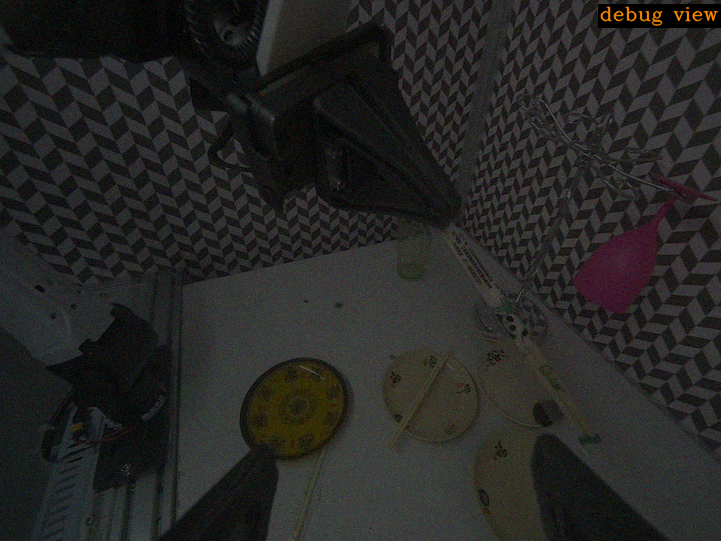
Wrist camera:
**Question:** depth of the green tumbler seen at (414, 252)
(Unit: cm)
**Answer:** approx. 64.3cm

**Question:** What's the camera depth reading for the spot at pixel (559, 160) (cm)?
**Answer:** approx. 56.9cm

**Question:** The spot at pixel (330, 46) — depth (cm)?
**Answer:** approx. 15.5cm

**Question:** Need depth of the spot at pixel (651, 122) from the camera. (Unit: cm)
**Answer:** approx. 42.0cm

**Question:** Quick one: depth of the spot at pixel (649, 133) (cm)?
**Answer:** approx. 42.5cm

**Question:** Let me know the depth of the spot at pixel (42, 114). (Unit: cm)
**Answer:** approx. 49.4cm

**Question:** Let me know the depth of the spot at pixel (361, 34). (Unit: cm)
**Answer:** approx. 16.5cm

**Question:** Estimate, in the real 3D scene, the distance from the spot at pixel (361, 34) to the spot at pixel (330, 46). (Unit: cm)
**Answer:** approx. 2.2cm

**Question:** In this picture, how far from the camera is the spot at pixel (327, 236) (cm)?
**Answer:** approx. 77.5cm

